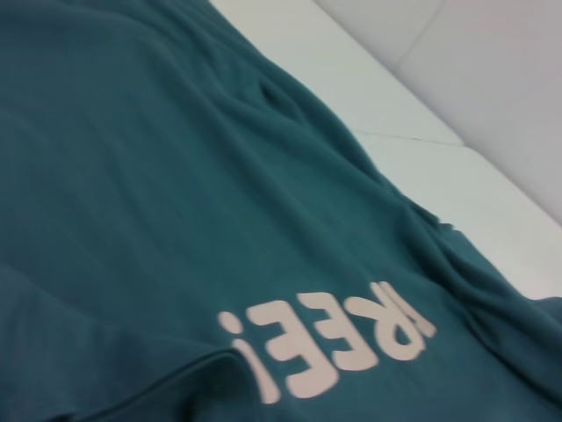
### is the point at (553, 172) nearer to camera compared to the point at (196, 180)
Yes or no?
no

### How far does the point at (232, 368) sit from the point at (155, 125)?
about 204 mm

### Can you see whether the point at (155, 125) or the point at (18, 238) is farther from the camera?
the point at (155, 125)

